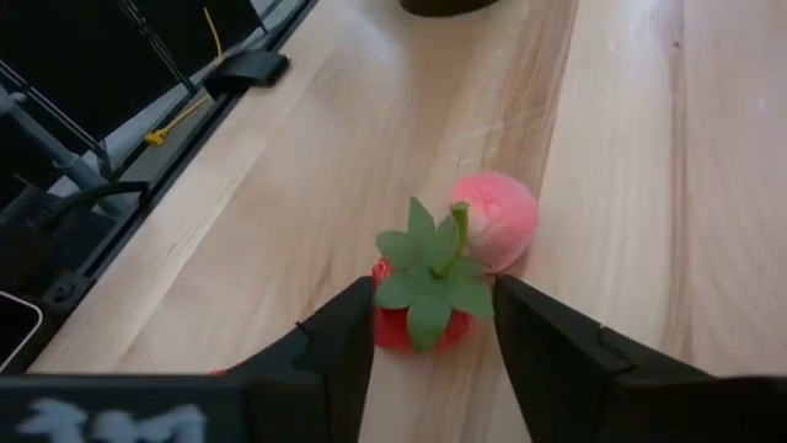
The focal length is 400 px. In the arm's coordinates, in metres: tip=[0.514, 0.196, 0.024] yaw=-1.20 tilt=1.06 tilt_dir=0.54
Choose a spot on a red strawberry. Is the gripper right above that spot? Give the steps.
Red strawberry: at (423, 313)
Spot straight below the gripper: (433, 291)
Gap right in the image ~ -0.002 m
Gap up in the image ~ -0.008 m
Image right, in the arm's axes = (cos(yaw), sin(yaw)) = (cos(-1.20), sin(-1.20)) = (0.362, -0.932)
Image up, in the arm's axes = (-sin(yaw), cos(yaw)) = (0.932, 0.362)
Move = gap right * image right + gap up * image up = -0.002 * (0.362, -0.932) + (-0.008) * (0.932, 0.362) = (-0.008, -0.001) m
Goal = tip + move = (0.514, 0.196) + (-0.008, -0.001) = (0.506, 0.195) m
Length of the move = sqrt((-0.008)**2 + (-0.001)**2) = 0.008 m
Lined up (within 0.02 m)? 0.008 < 0.02, so yes
